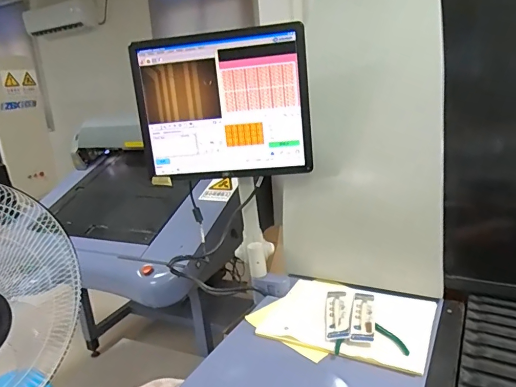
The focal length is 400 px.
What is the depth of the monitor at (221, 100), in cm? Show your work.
Endpoints: (135, 99), (308, 99)
True span: about 37.3 cm
Apparent span = 308 - 135 = 173 px
Depth = focal length * true span / apparent span = 400 * 37.3 / 173 = 86.2 cm
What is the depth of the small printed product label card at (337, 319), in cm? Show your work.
Endpoints: (336, 291), (336, 341)
True span: about 10.3 cm
Apparent span = 341 - 291 = 50 px
Depth = focal length * true span / apparent span = 400 * 10.3 / 50 = 82.4 cm
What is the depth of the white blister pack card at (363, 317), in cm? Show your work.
Endpoints: (364, 293), (361, 342)
True span: about 9.9 cm
Apparent span = sqrt((364 - 361)^2 + (342 - 293)^2) = 49 px
Depth = focal length * true span / apparent span = 400 * 9.9 / 49 = 80.8 cm
